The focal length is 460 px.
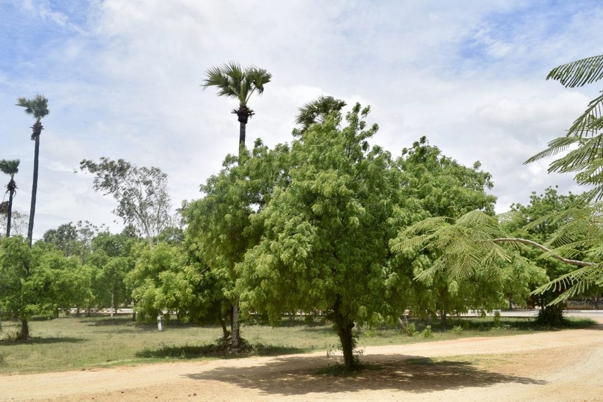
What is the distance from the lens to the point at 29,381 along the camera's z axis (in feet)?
49.1

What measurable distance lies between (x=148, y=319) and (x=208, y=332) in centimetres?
1378

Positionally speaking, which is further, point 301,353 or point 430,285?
point 301,353

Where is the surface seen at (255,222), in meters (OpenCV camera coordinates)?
(-1.48, 0.69, 15.03)

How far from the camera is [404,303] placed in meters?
14.1

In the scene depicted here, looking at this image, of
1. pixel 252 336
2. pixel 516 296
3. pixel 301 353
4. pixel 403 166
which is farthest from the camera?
pixel 252 336

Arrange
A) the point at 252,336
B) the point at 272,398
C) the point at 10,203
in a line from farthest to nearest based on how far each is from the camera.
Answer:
the point at 10,203 > the point at 252,336 > the point at 272,398

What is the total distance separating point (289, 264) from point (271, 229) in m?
1.54

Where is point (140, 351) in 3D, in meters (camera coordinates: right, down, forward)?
(-8.08, 7.56, 23.19)

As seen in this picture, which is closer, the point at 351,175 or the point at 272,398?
the point at 272,398

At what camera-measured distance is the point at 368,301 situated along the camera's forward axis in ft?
44.1

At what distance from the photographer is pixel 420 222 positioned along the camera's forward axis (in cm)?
902

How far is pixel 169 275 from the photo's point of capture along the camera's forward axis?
73.2 ft

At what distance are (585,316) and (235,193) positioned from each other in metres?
41.8

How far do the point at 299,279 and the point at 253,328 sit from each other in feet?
98.4

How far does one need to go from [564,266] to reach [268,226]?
2625cm

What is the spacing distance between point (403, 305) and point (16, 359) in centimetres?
1735

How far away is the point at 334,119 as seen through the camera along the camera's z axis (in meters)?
16.1

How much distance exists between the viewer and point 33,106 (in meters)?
50.2

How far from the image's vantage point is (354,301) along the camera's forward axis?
1359 cm

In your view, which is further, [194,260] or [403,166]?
[194,260]

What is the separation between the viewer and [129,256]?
5406 cm

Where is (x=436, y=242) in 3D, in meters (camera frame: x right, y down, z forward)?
(2.51, 0.78, 8.62)
